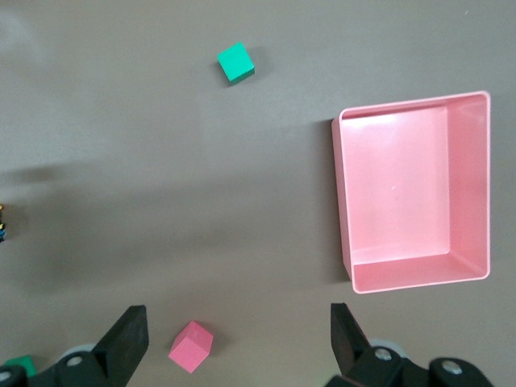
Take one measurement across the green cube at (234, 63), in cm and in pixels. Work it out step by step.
Real size ~ 4.9 cm
Edge pixels: (223, 70), (249, 56)
Size in pixels = sqrt((249 - 223)**2 + (70 - 56)**2) = 30 px
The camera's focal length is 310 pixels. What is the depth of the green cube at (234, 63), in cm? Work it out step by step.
Distance = focal length * real size / size in pixels = 310 * 4.9 / 30 = 50.6 cm
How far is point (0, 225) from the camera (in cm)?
61.9
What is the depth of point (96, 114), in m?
0.597
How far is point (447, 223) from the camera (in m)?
0.633
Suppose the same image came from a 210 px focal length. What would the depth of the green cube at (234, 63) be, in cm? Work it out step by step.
Distance = focal length * real size / size in pixels = 210 * 4.9 / 30 = 34.3 cm
